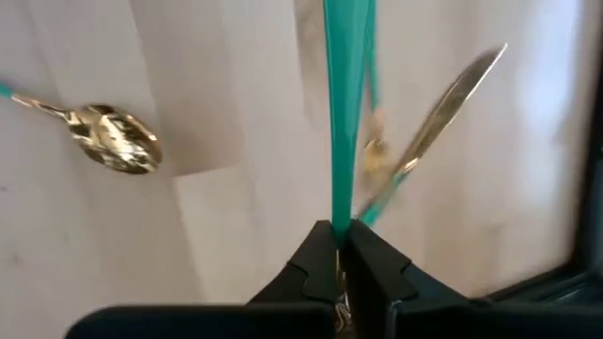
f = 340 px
Imagine the robot picked up the spoon at <116, 139> and placed it at the knife at <442, 103>. Would it have moved the object closer to the camera or farther from the camera?
Answer:
Farther.
Would the gripper be moving toward the spoon at <116, 139> if it traveled left?
Answer:
Yep.
Relative to the knife at <442, 103>, is the gripper positioned on the left or the right in this image?
Answer:
Left.
